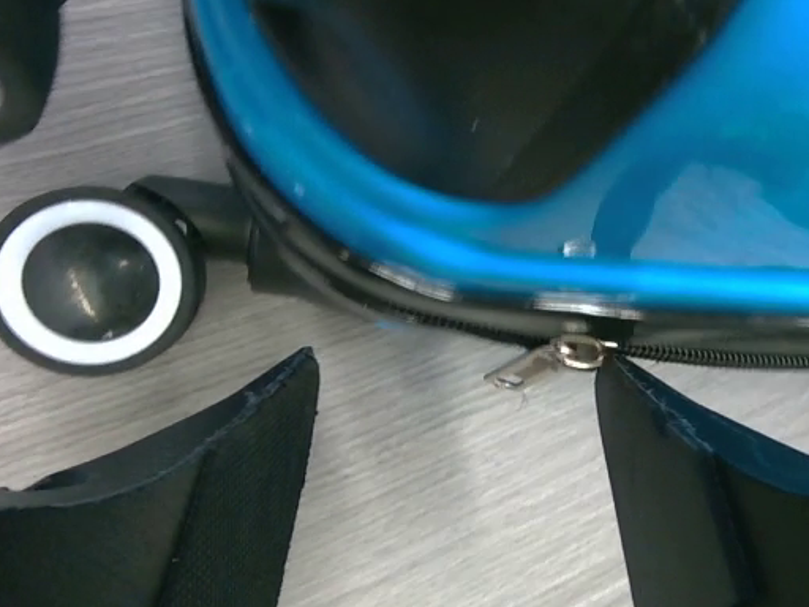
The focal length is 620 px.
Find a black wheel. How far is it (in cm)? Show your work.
Position in the image: (90, 275)
Edges: (90, 187), (90, 373)
Size in the image = 373 - 187 = 186 px
Physical size ≈ 5.1 cm
Depth = focal length * physical size / size in the image = 620 * 5.1 / 186 = 17.0 cm
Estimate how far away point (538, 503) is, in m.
0.252
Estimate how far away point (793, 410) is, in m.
0.300
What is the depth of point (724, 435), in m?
0.097
